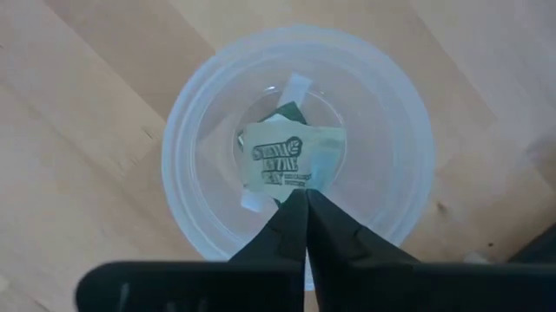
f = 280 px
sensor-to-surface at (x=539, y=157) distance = 0.162 m
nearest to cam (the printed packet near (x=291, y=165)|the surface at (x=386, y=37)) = the printed packet near (x=291, y=165)
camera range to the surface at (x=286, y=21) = 0.147 m
